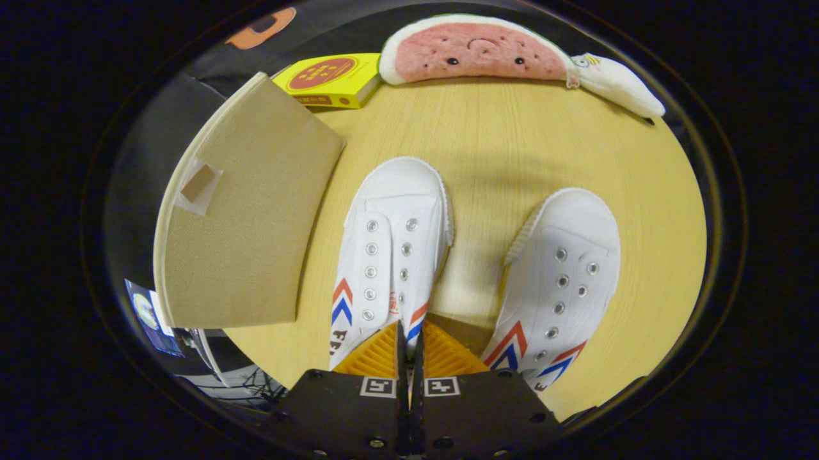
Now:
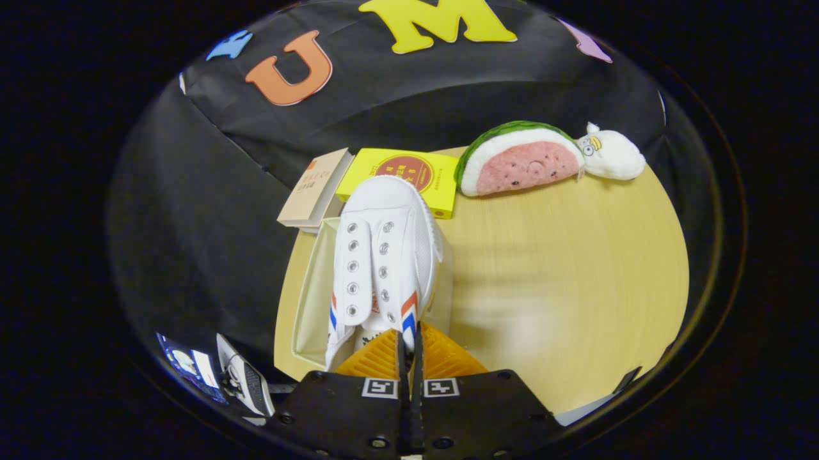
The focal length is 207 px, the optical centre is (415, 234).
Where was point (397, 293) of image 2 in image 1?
moved
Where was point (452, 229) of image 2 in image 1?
[361, 122]
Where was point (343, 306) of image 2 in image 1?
moved
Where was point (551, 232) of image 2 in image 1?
[505, 127]
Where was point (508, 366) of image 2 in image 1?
hidden
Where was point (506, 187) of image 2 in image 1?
[437, 66]
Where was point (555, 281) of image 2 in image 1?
[491, 205]
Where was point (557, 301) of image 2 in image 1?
[487, 248]
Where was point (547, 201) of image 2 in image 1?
[510, 95]
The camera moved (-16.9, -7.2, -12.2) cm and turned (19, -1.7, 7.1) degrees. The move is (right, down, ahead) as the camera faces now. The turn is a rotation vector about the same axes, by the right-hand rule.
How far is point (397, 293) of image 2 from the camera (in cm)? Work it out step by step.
Same point in image 1: it moved, so can't triangulate
Estimated depth ≈ 13.0 cm
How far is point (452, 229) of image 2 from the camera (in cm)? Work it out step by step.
Same point in image 1: (361, 122)
Lens distortion: too large to triangulate
Estimated depth ≈ 41.5 cm
